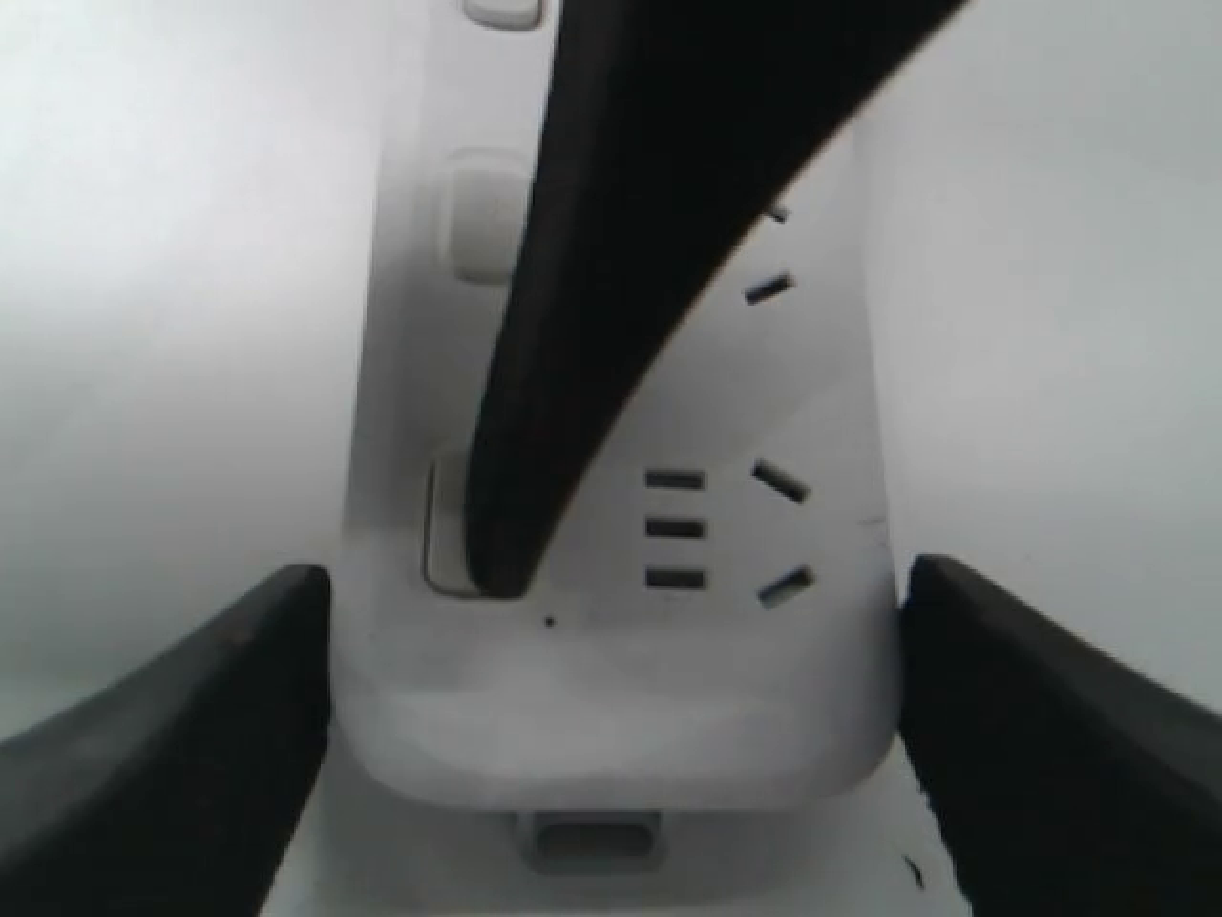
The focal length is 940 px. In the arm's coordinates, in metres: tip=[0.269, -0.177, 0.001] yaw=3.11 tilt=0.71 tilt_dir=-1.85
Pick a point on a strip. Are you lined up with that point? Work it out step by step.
Strip: pixel (631, 667)
Spot straight below the gripper: (620, 666)
Offset right in the image ≈ -0.001 m
Offset up in the image ≈ -0.001 m
Image right, in the arm's axes = (cos(yaw), sin(yaw)) = (cos(3.11), sin(3.11)) = (-1.000, 0.032)
Image up, in the arm's axes = (-sin(yaw), cos(yaw)) = (-0.032, -1.000)
Move = offset right × image right + offset up × image up = -0.001 × (-1.000, 0.032) + (-0.001) × (-0.032, -1.000) = (0.001, 0.001) m
Target = tip + move = (0.269, -0.177) + (0.001, 0.001) = (0.270, -0.176) m
Length of the move = √(0.001² + 0.001²) = 0.001 m
Lined up (within 0.02 m)? 0.001 < 0.02, so yes
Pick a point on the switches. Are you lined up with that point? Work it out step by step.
Switches: pixel (443, 535)
Spot straight below the gripper: (620, 666)
Offset right in the image ≈ -0.023 m
Offset up in the image ≈ 0.014 m
Image right, in the arm's axes = (cos(yaw), sin(yaw)) = (cos(3.11), sin(3.11)) = (-1.000, 0.032)
Image up, in the arm's axes = (-sin(yaw), cos(yaw)) = (-0.032, -1.000)
Move = offset right × image right + offset up × image up = -0.023 × (-1.000, 0.032) + 0.014 × (-0.032, -1.000) = (0.023, -0.015) m
Target = tip + move = (0.269, -0.177) + (0.023, -0.015) = (0.292, -0.192) m
Length of the move = √(0.023² + (-0.015)²) = 0.027 m
Lined up (within 0.02 m)? 0.027 ≥ 0.02, so no
